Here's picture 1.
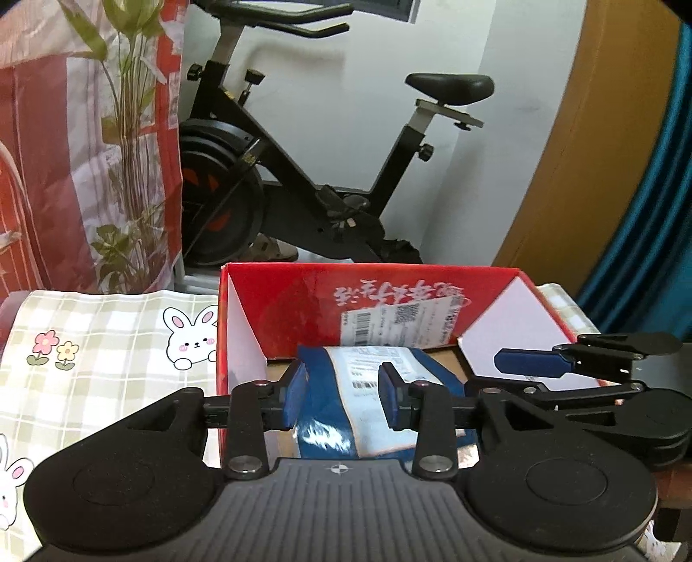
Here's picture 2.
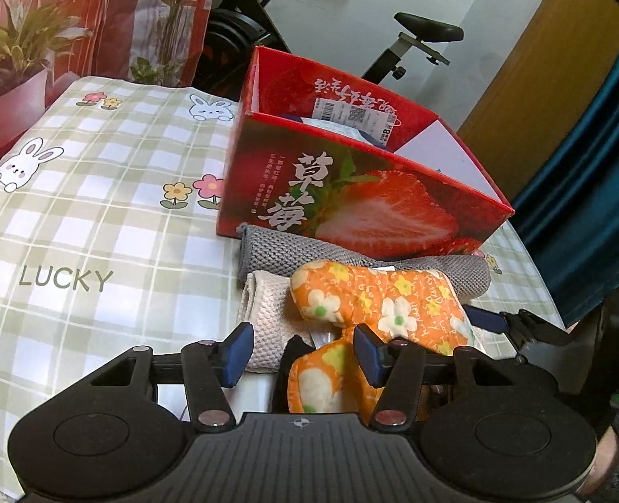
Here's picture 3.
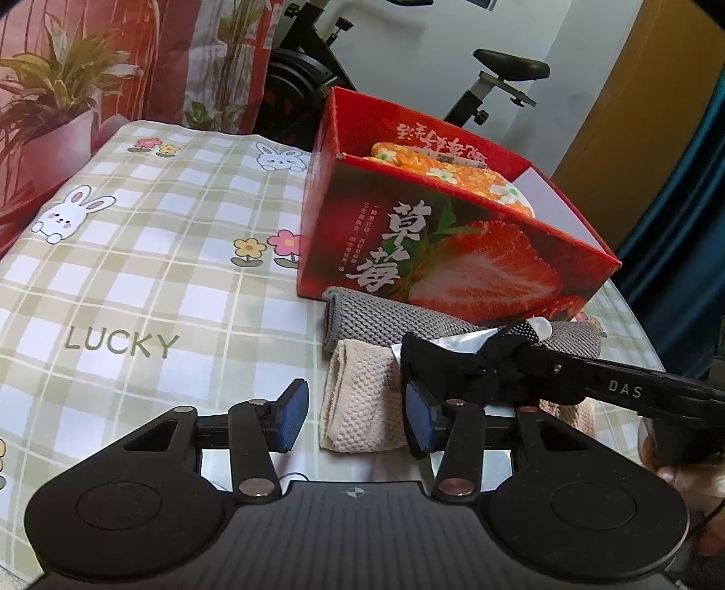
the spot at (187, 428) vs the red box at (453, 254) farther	the red box at (453, 254)
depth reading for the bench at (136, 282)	9.3 in
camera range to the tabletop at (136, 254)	10.0 in
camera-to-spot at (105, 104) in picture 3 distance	13.2 in
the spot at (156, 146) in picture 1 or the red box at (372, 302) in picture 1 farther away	the spot at (156, 146) in picture 1
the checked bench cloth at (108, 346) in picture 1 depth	11.5 in
